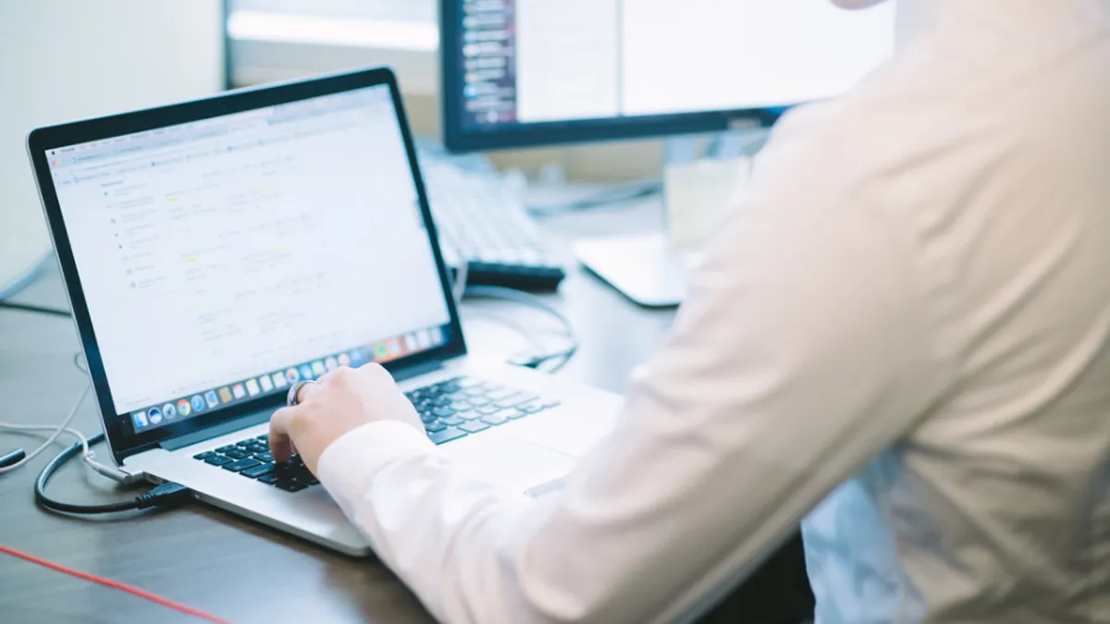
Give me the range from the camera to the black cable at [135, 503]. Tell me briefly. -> Somewhere near 1.12 metres.
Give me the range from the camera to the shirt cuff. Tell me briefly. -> Somewhere near 1.07 metres.
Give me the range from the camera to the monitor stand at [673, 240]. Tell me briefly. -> Somewhere near 1.63 metres.
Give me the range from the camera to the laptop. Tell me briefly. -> Somewhere near 1.25 metres.
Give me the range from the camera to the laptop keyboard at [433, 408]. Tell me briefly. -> Somewhere near 1.25 metres.
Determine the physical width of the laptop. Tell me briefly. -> 0.31 metres
